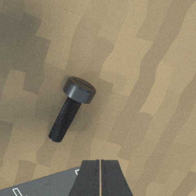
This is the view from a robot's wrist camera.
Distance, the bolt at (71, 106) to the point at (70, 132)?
The bolt at (71, 106) and the point at (70, 132) sit about 4 centimeters from each other.

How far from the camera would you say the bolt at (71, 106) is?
The bolt at (71, 106) sits 15 centimeters from the camera.

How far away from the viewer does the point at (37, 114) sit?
The estimated depth of the point at (37, 114) from the camera is 17 centimeters.

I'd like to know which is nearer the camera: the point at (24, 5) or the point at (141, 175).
In the depth comparison of the point at (24, 5) and the point at (141, 175), the closer one is the point at (24, 5).

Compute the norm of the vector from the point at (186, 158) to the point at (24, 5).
Taking depth into account, the point at (186, 158) and the point at (24, 5) are 18 centimeters apart.

